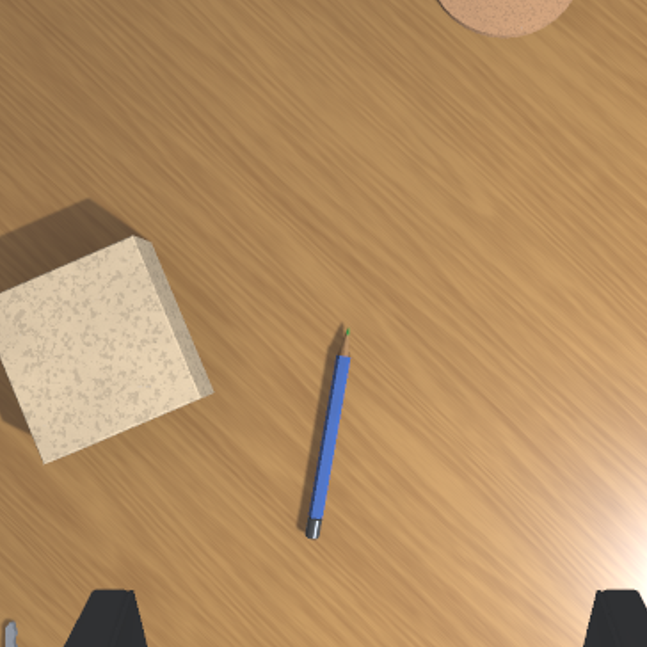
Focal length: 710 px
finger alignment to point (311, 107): 3.0 centimetres to the left / 0.1 centimetres up
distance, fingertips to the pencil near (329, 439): 28.4 centimetres
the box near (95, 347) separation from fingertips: 30.1 centimetres
